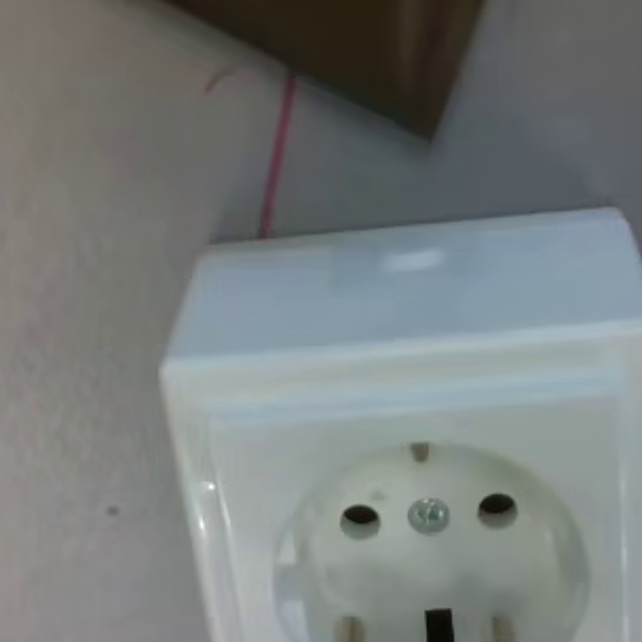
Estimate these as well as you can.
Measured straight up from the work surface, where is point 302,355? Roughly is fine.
2 in
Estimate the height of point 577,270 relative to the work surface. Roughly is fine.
1 in
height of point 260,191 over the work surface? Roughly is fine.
0 in
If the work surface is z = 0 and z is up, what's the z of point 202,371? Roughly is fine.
2 in
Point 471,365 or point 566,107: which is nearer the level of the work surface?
point 566,107
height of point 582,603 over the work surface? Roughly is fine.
2 in
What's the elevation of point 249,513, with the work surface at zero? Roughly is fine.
2 in
